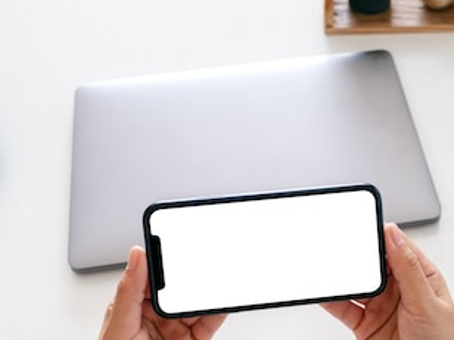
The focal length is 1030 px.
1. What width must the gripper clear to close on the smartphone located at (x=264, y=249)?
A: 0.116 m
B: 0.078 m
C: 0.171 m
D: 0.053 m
B: 0.078 m
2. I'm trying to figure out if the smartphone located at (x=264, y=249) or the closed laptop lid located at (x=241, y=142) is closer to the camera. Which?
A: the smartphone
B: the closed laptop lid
A: the smartphone
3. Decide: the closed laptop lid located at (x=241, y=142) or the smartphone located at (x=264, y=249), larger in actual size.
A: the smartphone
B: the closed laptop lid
B: the closed laptop lid
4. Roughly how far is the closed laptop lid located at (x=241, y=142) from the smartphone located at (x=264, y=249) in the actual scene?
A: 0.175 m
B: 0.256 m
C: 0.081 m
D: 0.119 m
A: 0.175 m
